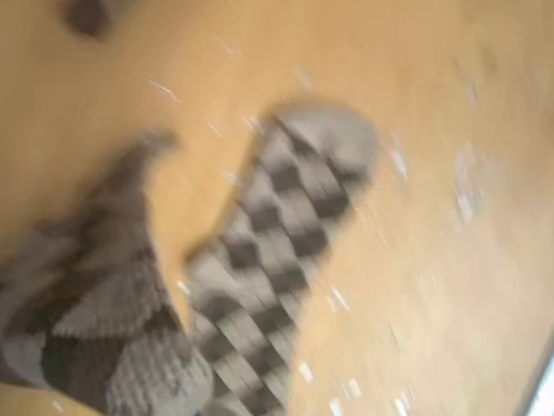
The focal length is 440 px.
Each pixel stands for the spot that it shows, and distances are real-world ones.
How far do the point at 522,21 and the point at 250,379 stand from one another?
305 millimetres

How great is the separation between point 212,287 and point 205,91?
14.4 centimetres

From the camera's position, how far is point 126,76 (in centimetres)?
34.5

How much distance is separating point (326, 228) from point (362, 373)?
0.097 m

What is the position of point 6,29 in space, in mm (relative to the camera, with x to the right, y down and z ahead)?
(-242, -152, 340)

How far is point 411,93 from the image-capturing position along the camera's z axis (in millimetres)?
355

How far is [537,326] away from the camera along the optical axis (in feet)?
1.172

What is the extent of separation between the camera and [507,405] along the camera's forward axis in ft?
1.167

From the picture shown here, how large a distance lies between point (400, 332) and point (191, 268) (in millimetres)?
150

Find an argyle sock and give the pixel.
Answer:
[97,315]

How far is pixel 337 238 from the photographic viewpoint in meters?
0.351

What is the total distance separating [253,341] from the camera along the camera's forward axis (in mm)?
345

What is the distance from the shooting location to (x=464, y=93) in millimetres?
357

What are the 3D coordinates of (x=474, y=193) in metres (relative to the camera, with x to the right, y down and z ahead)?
(0.128, -0.012, 0.356)

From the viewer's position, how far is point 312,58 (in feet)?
1.156
